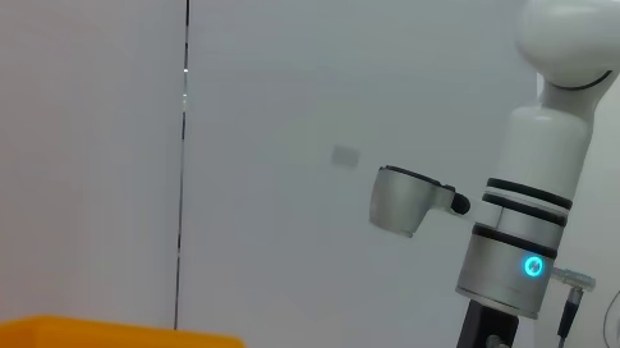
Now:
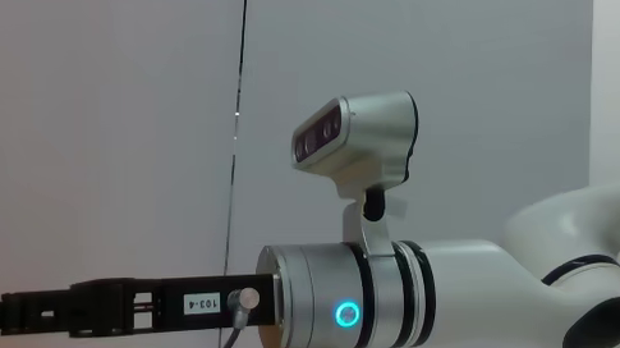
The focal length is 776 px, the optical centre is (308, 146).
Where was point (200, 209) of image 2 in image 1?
[150, 166]
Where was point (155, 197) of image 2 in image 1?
[102, 156]
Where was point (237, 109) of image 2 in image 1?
[185, 66]
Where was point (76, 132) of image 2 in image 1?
[14, 91]
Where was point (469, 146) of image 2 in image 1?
[420, 93]
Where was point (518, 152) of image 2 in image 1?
[468, 98]
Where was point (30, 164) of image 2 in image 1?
out of view
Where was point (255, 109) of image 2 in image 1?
[202, 62]
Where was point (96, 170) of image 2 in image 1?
[38, 130]
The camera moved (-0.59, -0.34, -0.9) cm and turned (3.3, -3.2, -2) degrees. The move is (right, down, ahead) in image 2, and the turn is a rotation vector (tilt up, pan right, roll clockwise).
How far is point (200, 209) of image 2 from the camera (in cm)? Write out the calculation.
Same point in image 1: (150, 166)
Lens distortion: small
With the camera's turn undone = (150, 166) rotated by (-3.3, 3.2, 2) degrees = (193, 206)
Disparity in x = 193 - 200 = -7 px, too small to triangulate
Depth ~ 87.6 cm
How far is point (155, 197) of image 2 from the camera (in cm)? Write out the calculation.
Same point in image 1: (102, 156)
Lens distortion: small
With the camera's turn undone = (102, 156) rotated by (-3.3, 3.2, 2) degrees = (146, 194)
Disparity in x = 146 - 155 = -9 px, too small to triangulate
Depth ~ 79.0 cm
